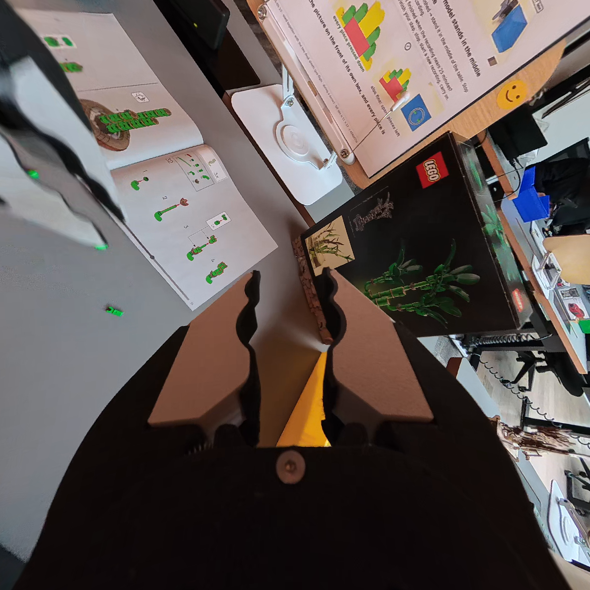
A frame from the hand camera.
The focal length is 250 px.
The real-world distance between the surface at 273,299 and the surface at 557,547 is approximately 1.075 metres.
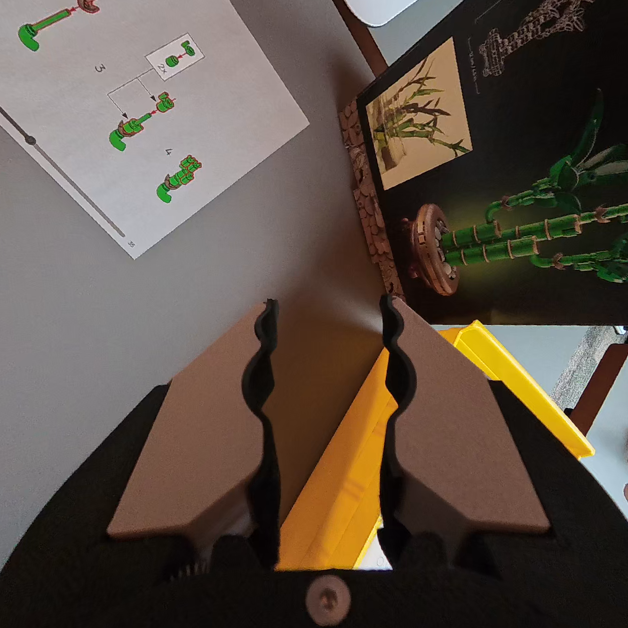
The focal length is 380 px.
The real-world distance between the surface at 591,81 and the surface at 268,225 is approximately 0.210 metres.
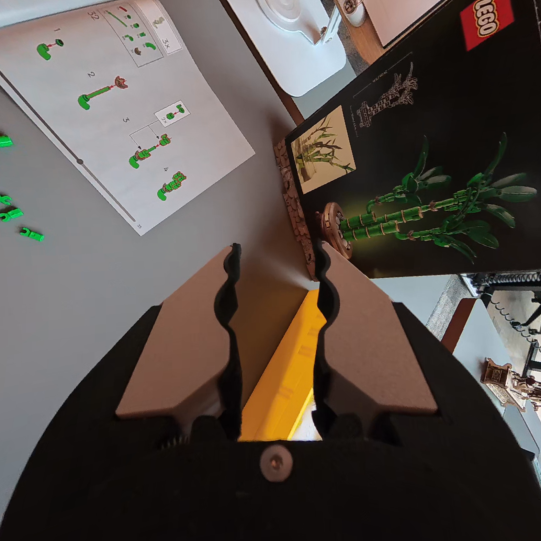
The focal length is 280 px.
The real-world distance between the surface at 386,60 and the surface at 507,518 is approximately 0.283 metres.
